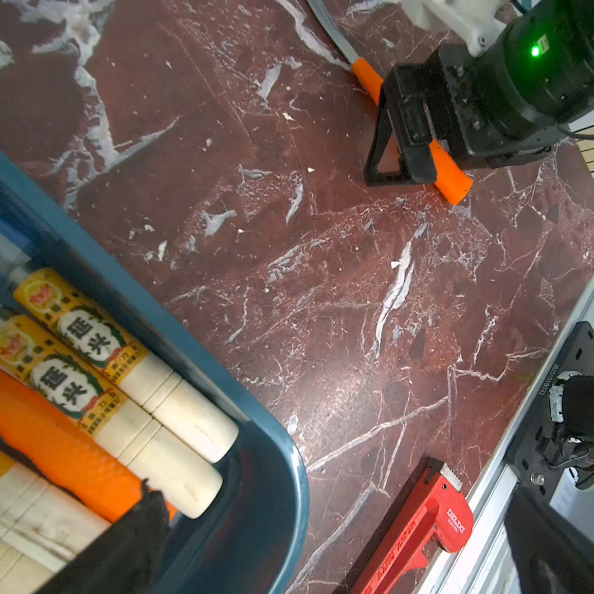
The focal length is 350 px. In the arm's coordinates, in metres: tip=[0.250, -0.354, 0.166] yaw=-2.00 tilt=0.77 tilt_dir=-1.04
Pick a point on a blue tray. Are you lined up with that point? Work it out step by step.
Blue tray: pixel (231, 558)
Going straight down, the gripper lands at: (235, 428)
Gap right in the image ≈ -0.003 m
Gap up in the image ≈ -0.061 m
Image right, in the arm's axes = (cos(yaw), sin(yaw)) = (cos(-2.00), sin(-2.00)) = (-0.416, -0.909)
Image up, in the arm's axes = (-sin(yaw), cos(yaw)) = (0.909, -0.416)
Move = gap right · image right + gap up · image up = -0.003 · (-0.416, -0.909) + (-0.061) · (0.909, -0.416) = (-0.054, 0.028) m
New position = tip + move = (0.250, -0.354) + (-0.054, 0.028) = (0.196, -0.326) m
Distance to move = √((-0.054)² + 0.028²) = 0.061 m
Lined up (within 0.02 m)? 0.061 ≥ 0.02, so no
